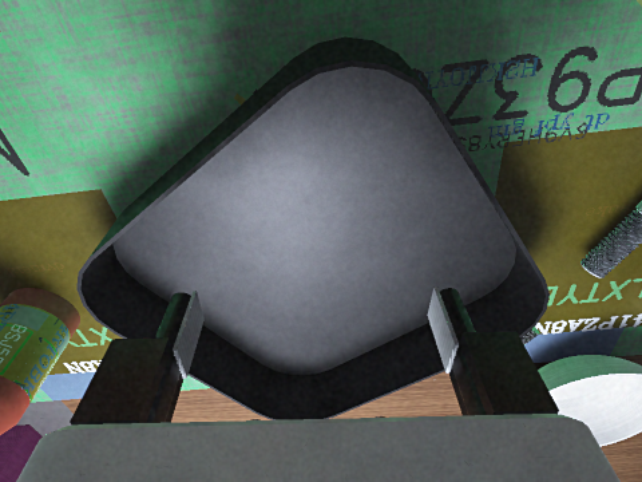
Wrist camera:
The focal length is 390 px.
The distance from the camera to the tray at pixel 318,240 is 23.8 centimeters.
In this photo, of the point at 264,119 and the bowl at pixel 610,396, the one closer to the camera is the point at 264,119.
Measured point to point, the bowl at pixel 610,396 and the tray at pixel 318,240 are 30.1 centimeters apart.
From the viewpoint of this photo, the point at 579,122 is 19.6 centimeters away.
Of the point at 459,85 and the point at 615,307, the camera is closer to the point at 459,85.
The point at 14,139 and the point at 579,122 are 29.0 centimeters apart.
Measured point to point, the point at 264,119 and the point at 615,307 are 28.0 centimeters apart.
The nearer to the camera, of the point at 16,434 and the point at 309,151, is the point at 309,151.
